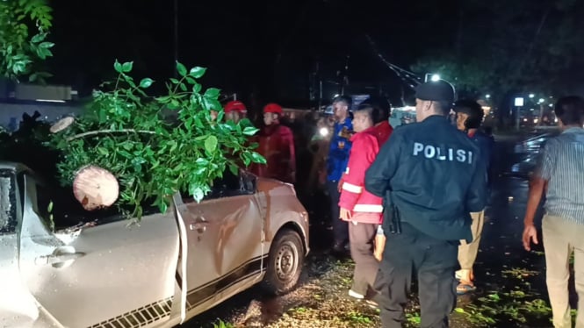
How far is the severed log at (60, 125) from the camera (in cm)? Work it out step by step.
Edge pixels: (49, 130), (74, 117)
True size ≈ 17.2 cm
Size in pixels = √((74 − 49)² + (130 − 117)²) = 28 px
Focal length ≈ 610 px
Depth = focal length × true size ÷ size in pixels = 610 × 17.2 ÷ 28 = 374.7 cm
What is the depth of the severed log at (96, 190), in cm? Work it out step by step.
Edge pixels: (72, 187), (119, 187)
True size ≈ 26.8 cm
Size in pixels = 119 − 72 = 47 px
Depth = focal length × true size ÷ size in pixels = 610 × 26.8 ÷ 47 = 347.8 cm
